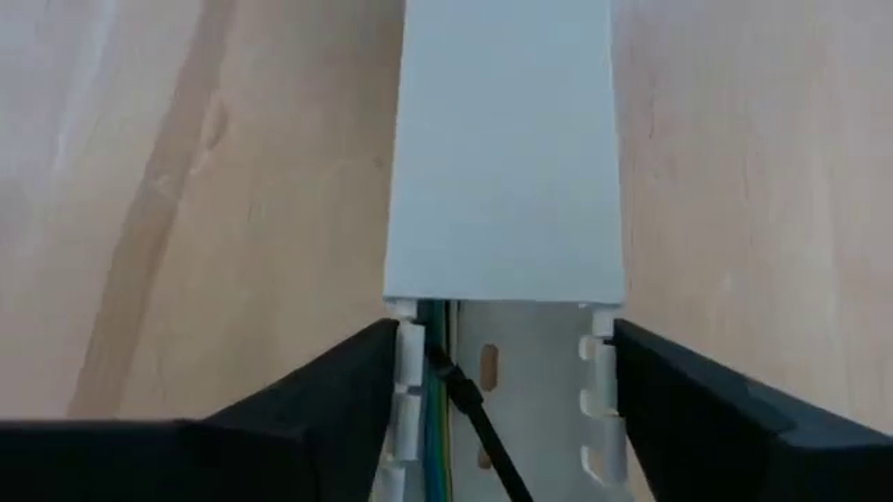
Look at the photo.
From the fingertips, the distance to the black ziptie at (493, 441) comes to 0.035 m.
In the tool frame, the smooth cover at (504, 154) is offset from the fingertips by 0.001 m to the right, 0.043 m up and 0.002 m forward.
